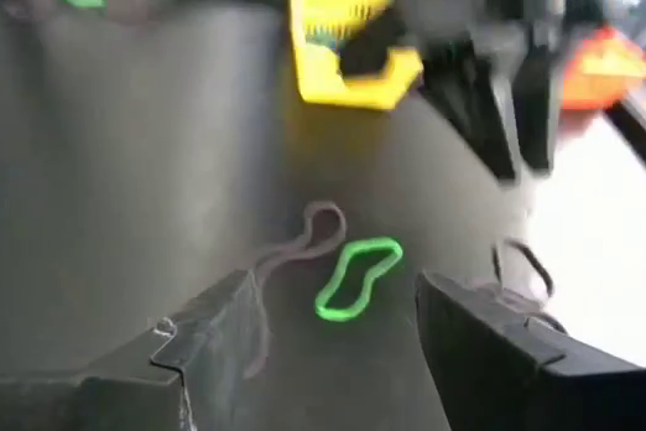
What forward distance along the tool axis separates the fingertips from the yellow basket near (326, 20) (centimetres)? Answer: 38.7 centimetres
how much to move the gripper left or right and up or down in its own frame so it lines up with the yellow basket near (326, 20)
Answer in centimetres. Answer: right 1.1 centimetres, up 10.9 centimetres
